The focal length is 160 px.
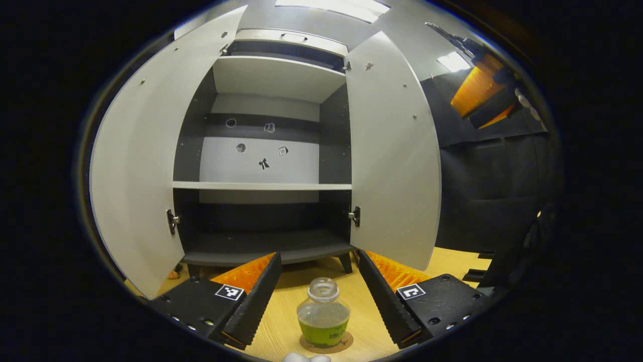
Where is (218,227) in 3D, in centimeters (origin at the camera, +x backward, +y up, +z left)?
(-52.7, -19.4, 42.3)

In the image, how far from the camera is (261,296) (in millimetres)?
78

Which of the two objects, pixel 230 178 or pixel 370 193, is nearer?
pixel 370 193

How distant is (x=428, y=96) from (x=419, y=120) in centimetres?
136.1

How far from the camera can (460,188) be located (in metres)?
0.981

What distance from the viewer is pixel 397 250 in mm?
315

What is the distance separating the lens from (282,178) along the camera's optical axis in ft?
2.218

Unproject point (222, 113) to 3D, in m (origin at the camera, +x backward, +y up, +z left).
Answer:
(-0.523, 0.339, 0.434)

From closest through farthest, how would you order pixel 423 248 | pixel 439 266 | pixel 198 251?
pixel 423 248
pixel 198 251
pixel 439 266

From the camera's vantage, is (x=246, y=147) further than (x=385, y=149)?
Yes

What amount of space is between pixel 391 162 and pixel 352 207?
0.670ft

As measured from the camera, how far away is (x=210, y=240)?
420mm

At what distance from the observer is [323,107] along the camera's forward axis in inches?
27.73

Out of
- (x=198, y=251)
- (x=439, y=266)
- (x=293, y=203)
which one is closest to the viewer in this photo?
(x=198, y=251)

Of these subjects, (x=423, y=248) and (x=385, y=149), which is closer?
(x=423, y=248)

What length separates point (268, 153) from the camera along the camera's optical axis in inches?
25.17

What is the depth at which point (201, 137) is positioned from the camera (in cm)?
45.3

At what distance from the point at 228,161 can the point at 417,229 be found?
666 mm

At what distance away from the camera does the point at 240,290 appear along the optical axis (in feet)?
0.215

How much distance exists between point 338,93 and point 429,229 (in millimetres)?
629

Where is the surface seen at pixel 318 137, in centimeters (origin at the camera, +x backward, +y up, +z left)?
(-75.2, 25.7, 3.2)

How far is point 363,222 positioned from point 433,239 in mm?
214

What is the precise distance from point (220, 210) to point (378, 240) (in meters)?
0.565
